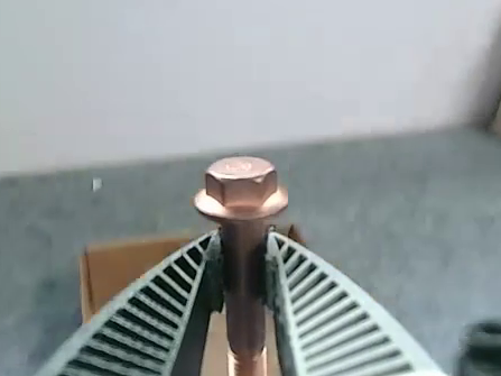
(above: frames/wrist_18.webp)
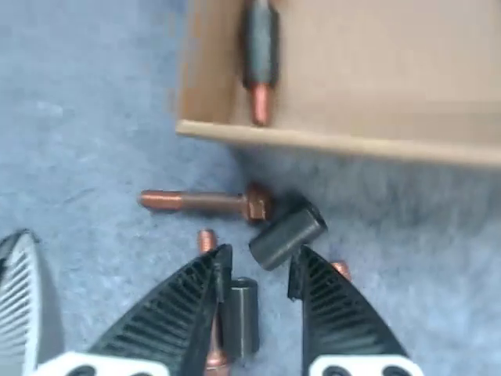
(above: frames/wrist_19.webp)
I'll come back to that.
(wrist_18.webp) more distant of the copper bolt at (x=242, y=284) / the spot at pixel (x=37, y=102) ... the spot at pixel (x=37, y=102)
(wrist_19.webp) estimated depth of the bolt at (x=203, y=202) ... 0.18 metres
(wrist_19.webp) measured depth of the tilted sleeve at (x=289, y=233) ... 0.16 metres
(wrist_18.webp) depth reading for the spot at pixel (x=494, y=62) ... 0.62 metres
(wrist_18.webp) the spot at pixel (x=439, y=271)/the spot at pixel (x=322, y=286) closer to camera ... the spot at pixel (x=322, y=286)
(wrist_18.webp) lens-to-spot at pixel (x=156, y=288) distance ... 0.11 metres
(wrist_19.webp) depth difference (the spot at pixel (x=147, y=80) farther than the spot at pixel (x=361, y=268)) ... 0.03 metres
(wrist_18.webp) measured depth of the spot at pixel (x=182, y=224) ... 0.45 metres
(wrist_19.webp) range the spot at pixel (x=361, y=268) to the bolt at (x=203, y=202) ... 0.08 metres
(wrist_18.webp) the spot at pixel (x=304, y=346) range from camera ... 0.09 metres
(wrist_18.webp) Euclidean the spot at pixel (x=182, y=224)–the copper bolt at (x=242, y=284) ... 0.34 metres
